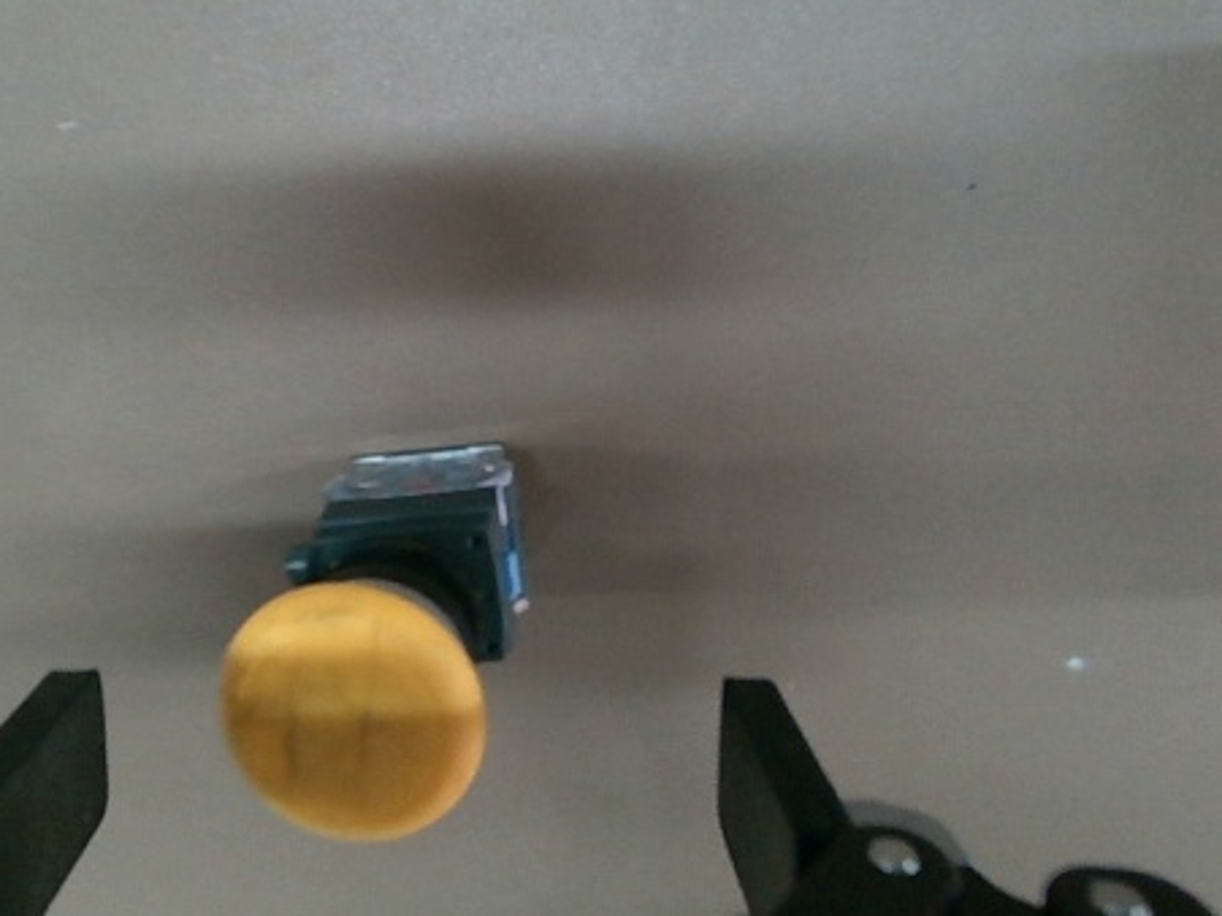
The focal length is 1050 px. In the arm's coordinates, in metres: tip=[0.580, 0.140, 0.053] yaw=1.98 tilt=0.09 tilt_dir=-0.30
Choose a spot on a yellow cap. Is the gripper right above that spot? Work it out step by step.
Yellow cap: pixel (353, 708)
Where the gripper would land: (422, 705)
Error right in the image ≈ -0.007 m
Error up in the image ≈ 0.012 m
Image right, in the arm's axes = (cos(yaw), sin(yaw)) = (cos(1.98), sin(1.98)) = (-0.398, 0.917)
Image up, in the arm's axes = (-sin(yaw), cos(yaw)) = (-0.917, -0.398)
Move = error right × image right + error up × image up = -0.007 × (-0.398, 0.917) + 0.012 × (-0.917, -0.398) = (-0.008, -0.011) m
Target = tip + move = (0.580, 0.140) + (-0.008, -0.011) = (0.572, 0.129) m
Distance to move = √((-0.008)² + (-0.011)²) = 0.014 m
Lined up (within 0.02 m)? 0.014 < 0.02, so yes
